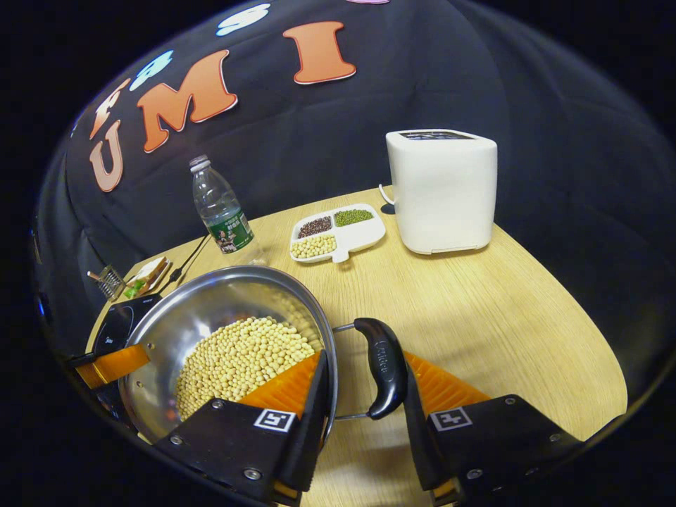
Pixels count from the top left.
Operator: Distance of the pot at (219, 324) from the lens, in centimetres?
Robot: I'd estimate 24.5 cm.
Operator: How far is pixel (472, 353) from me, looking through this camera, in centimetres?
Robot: Close to 14.9 cm.
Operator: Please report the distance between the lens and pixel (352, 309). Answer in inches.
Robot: About 9.4 in from the camera.
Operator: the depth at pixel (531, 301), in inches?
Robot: Looks like 6.5 in.
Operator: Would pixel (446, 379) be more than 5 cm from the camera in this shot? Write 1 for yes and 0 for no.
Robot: 1
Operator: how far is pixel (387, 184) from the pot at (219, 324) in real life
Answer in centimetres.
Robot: About 61.3 cm, straight-line.
